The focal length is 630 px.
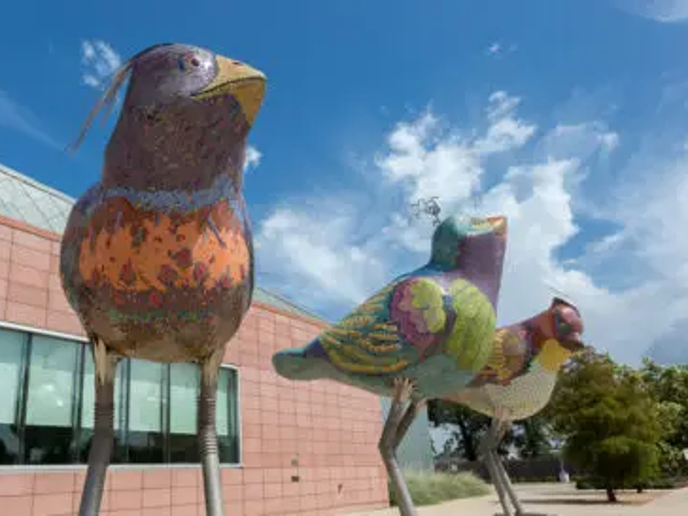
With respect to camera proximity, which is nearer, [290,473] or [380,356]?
[380,356]

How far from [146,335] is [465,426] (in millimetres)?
39316

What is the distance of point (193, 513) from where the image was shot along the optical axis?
432 inches

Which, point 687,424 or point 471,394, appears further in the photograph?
point 687,424

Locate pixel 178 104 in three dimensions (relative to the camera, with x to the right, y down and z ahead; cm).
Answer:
(-76, -70, 283)

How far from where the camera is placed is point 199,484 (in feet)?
37.0

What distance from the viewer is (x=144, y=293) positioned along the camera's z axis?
10.1 ft

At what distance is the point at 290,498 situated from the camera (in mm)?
13302

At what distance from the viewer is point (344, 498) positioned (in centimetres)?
1524

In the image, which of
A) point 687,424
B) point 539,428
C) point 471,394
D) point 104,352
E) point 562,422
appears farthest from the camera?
point 539,428

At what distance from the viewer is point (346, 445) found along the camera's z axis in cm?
1579

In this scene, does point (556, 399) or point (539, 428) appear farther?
point (539, 428)

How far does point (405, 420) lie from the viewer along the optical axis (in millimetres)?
5989

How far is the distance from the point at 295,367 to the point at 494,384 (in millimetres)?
2921

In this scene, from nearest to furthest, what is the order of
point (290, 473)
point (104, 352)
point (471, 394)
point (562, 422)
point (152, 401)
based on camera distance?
point (104, 352) < point (471, 394) < point (152, 401) < point (290, 473) < point (562, 422)

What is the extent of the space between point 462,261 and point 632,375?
20632mm

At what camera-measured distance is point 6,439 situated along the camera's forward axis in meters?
8.69

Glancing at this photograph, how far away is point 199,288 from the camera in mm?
3148

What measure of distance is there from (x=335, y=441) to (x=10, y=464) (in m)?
8.26

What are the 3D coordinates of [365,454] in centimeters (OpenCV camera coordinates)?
(52, 504, 1646)

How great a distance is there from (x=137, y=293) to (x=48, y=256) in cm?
791

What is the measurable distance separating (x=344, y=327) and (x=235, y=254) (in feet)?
9.52

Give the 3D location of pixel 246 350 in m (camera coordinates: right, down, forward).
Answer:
(-2.05, 1.94, 13.16)
